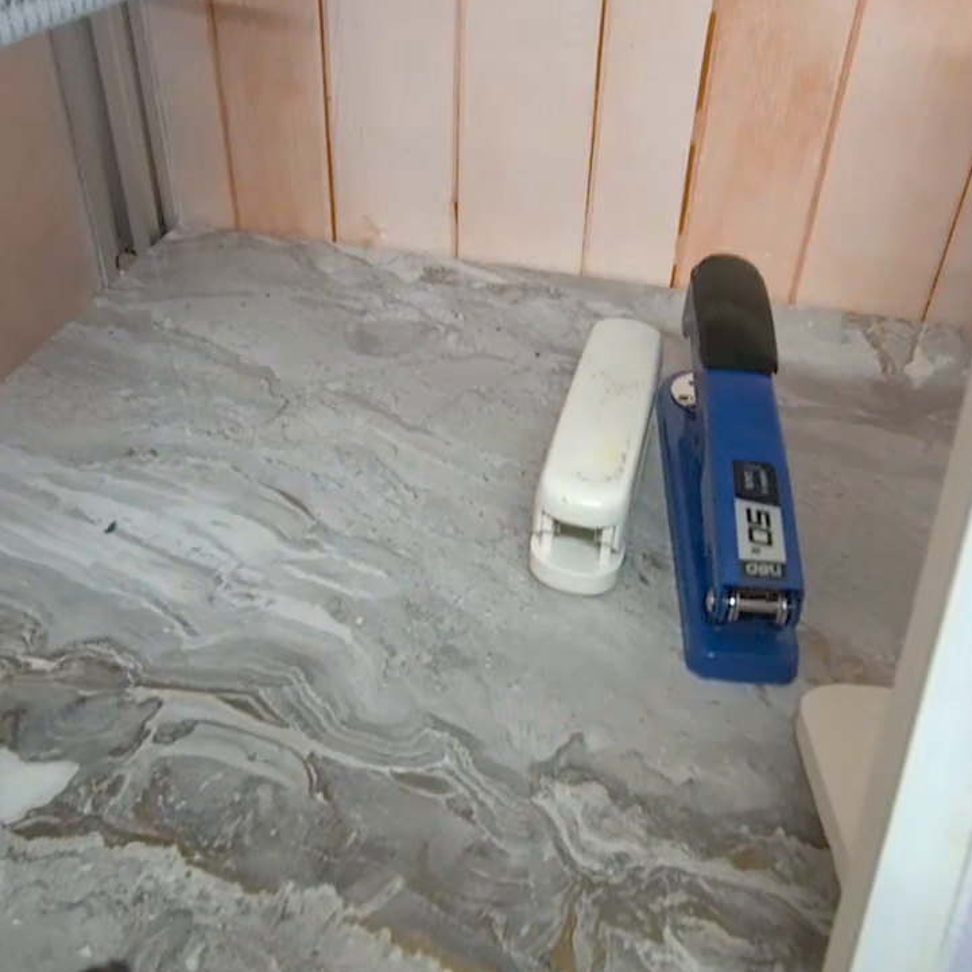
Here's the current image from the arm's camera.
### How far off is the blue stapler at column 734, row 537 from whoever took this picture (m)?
0.253 m.

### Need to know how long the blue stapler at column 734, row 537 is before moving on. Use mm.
144 mm.

